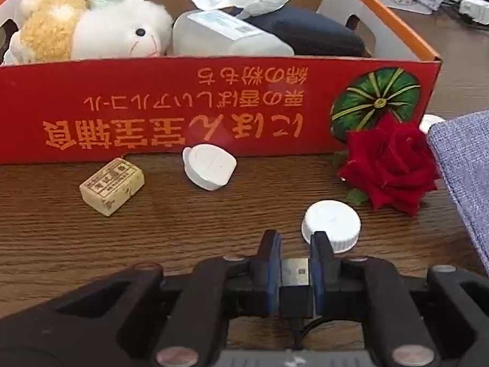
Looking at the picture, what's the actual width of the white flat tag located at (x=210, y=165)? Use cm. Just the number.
3.1
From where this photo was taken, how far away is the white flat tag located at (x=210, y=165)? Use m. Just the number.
0.223
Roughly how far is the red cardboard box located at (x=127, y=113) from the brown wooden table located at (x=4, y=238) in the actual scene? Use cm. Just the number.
10.0
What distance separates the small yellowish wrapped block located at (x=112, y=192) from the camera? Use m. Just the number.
0.194
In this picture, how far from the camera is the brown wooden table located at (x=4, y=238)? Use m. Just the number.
0.169
